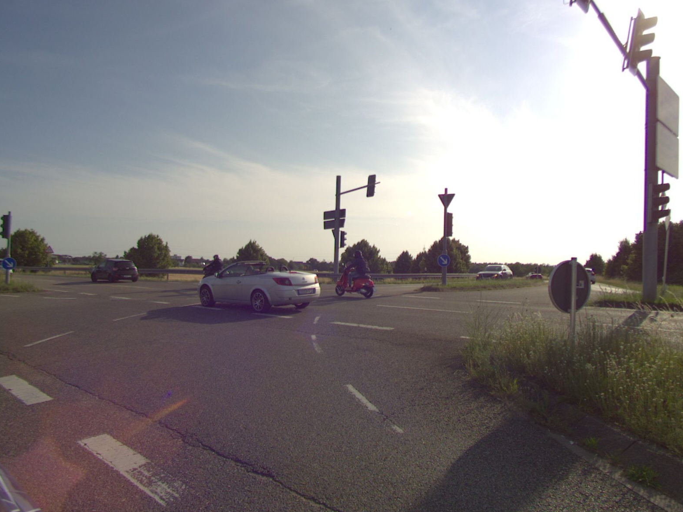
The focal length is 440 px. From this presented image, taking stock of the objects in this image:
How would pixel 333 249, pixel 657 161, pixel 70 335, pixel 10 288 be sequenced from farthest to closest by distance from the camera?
pixel 333 249
pixel 10 288
pixel 657 161
pixel 70 335

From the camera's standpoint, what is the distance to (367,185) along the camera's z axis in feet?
92.5

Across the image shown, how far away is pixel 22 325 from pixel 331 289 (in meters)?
7.21

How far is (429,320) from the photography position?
1018 centimetres

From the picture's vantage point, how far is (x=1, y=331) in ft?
30.7

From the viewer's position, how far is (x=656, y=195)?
1265cm

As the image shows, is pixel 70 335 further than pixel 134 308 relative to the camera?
No

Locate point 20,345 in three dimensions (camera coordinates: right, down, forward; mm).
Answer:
(-5636, 1532, 7647)

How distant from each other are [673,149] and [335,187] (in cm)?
1985

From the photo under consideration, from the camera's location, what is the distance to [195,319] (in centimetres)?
1078

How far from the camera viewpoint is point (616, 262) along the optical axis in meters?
63.5

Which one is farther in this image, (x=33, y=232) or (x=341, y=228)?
(x=33, y=232)

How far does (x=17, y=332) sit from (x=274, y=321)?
17.4 ft

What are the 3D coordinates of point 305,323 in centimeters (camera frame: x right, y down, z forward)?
(-81, 148, 982)

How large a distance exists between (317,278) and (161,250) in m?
44.3

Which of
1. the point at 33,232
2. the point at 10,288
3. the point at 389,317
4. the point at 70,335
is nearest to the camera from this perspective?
the point at 70,335

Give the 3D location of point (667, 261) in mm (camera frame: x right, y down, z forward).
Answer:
(35270, 583, 47090)

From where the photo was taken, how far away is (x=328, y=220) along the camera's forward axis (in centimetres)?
3152

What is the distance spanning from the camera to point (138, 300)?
16.3 m

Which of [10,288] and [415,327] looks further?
[10,288]

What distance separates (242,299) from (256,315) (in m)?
1.00

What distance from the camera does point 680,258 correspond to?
47169 mm

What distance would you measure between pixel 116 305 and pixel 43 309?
201cm
